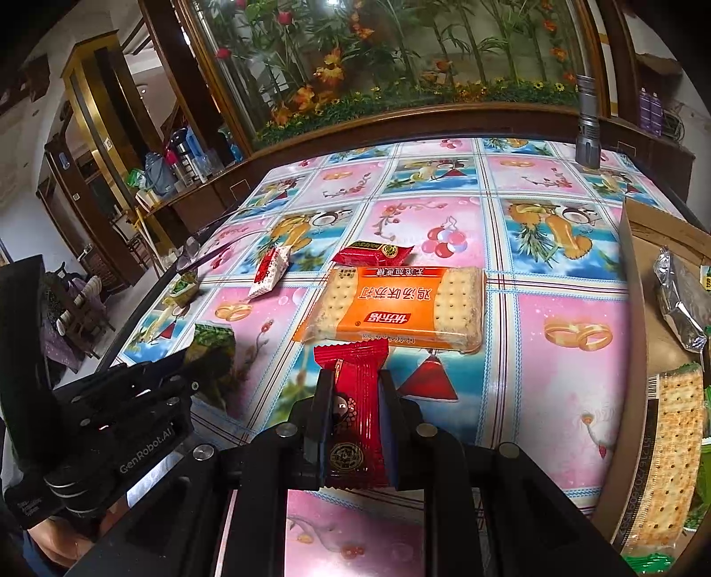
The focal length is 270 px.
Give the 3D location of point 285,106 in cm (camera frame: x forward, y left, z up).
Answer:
(102.7, 31.5, 96.4)

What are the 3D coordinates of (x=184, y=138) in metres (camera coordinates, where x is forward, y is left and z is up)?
(1.212, 1.026, 1.039)

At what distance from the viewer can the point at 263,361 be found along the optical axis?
194 mm

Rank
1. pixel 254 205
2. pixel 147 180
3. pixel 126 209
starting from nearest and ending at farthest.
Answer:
pixel 254 205 → pixel 147 180 → pixel 126 209

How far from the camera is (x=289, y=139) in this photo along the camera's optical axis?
111.5 cm

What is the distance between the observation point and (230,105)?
1007mm

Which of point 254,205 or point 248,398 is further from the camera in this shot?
point 254,205

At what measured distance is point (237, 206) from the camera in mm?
497

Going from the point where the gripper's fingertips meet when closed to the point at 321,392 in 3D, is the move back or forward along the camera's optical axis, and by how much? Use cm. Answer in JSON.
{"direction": "back", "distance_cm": 3.1}

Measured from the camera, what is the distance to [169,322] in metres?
0.28

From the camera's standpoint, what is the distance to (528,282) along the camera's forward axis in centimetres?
16.6

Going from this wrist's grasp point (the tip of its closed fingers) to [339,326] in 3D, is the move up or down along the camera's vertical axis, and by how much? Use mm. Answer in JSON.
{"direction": "up", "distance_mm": 24}

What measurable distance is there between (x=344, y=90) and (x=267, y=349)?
123.3 cm

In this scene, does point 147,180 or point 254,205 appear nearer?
point 254,205

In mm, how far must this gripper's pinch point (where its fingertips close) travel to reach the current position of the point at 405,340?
45

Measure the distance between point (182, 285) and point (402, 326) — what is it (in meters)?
0.27

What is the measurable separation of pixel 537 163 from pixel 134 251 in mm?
3927

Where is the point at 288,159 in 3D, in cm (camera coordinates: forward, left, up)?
(116.9, 30.5, 71.9)

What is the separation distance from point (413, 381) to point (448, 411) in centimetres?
2.7

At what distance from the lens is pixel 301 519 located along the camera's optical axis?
0.357ft

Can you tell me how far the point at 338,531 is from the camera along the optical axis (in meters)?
0.10

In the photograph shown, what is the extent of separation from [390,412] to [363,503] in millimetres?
66

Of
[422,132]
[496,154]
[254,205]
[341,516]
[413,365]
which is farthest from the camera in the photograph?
[422,132]

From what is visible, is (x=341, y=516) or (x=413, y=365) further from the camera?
(x=413, y=365)

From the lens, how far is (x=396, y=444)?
7.2 centimetres

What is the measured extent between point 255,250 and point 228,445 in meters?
0.24

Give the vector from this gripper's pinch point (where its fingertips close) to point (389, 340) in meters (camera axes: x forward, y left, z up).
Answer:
(0.035, -0.022, 0.016)
